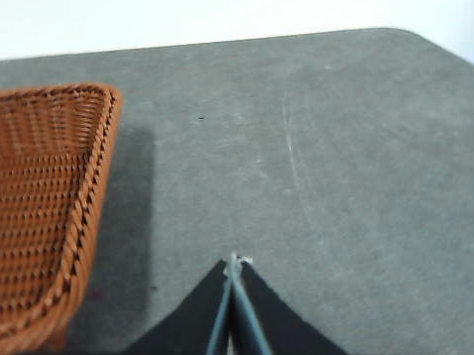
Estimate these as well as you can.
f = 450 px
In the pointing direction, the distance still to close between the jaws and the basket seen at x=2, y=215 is 19.4 centimetres.
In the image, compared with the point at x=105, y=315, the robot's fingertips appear higher.
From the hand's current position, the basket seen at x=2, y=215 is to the left.
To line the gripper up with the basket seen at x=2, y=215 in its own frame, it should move 17.7 centimetres to the left and 7.4 centimetres down.
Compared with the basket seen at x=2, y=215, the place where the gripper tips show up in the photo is lower.
